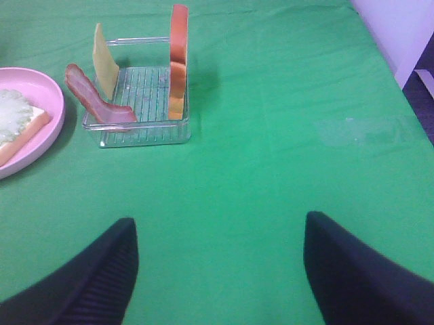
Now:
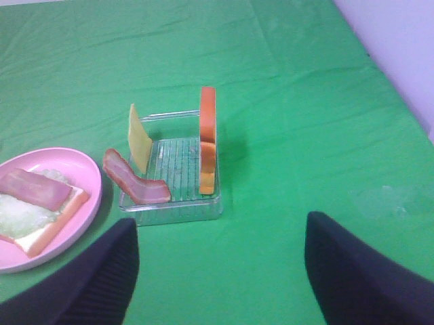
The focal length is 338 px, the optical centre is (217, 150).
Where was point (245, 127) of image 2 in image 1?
[217, 59]
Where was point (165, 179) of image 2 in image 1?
[132, 106]
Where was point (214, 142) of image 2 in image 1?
[185, 64]
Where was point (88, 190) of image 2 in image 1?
[50, 112]
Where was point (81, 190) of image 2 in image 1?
[42, 111]
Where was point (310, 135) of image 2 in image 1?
[282, 70]
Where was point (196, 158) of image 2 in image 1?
[165, 87]
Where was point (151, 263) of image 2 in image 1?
[116, 181]
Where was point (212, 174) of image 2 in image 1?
[181, 99]
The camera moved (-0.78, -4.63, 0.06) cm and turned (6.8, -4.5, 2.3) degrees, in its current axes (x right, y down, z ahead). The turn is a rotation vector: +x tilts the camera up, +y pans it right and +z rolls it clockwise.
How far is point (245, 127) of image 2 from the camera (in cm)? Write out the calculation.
Same point in image 1: (217, 59)
Lens distortion: small
Corrected for the turn = (217, 59) rotated by (-6.8, 4.5, -2.3) degrees = (241, 100)
Parallax in y = 100 − 127 = -27 px
Pixels from centre = 100 − 150 = -50 px
Depth = (focal length × move down − pixels from centre × move ahead) ÷ parallax = (338 × (-4.63) − (-50) × 0.06) ÷ (-27) = (-1564.94 − (-3)) ÷ (-27) = -1561.94 ÷ (-27) = 57.8 cm
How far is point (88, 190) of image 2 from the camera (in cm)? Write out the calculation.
Same point in image 1: (50, 112)
Lens distortion: small
Corrected for the turn = (50, 112) rotated by (-6.8, 4.5, -2.3) degrees = (82, 159)
Parallax in y = 159 − 190 = -31 px
Pixels from centre = 159 − 150 = 9 px
Depth = (focal length × move down − pixels from centre × move ahead) ÷ parallax = (338 × (-4.63) − 9 × 0.06) ÷ (-31) = (-1564.94 − 0.54) ÷ (-31) = -1565.48 ÷ (-31) = 50.5 cm
